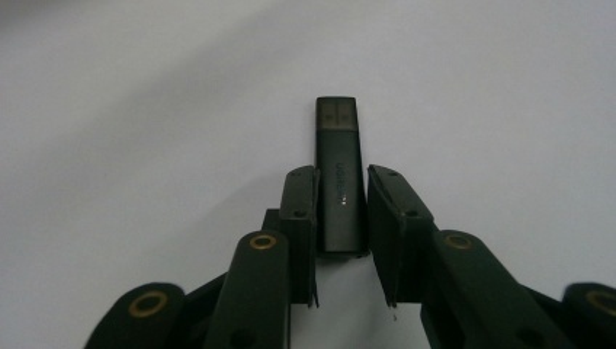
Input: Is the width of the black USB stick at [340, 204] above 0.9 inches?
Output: no
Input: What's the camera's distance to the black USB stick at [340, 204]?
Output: Approximately 92 millimetres.
